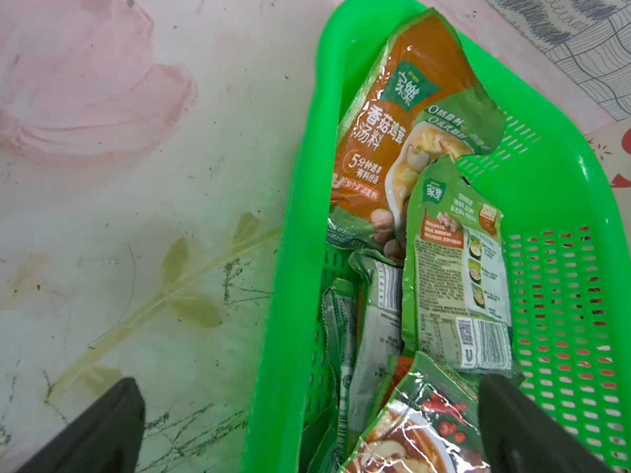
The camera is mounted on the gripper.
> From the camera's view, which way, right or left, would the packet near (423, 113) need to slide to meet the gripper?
left
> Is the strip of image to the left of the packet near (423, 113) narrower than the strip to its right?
no
